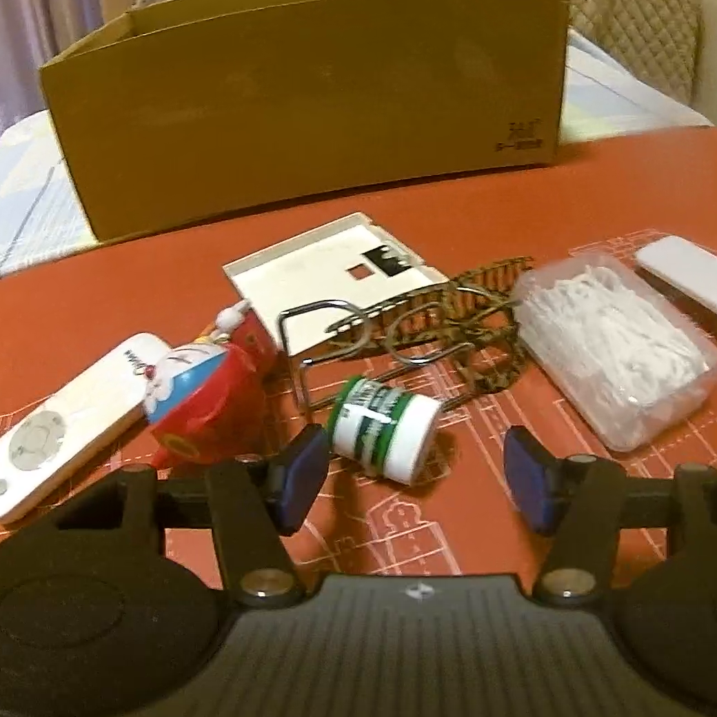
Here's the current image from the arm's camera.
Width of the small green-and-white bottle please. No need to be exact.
about 3 cm
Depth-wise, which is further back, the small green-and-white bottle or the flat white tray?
the flat white tray
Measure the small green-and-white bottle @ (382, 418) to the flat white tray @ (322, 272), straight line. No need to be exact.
about 13 cm
